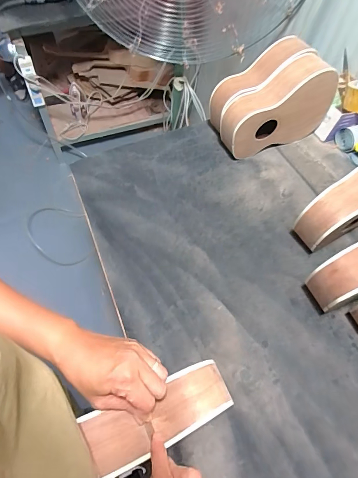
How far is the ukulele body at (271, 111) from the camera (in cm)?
75.8
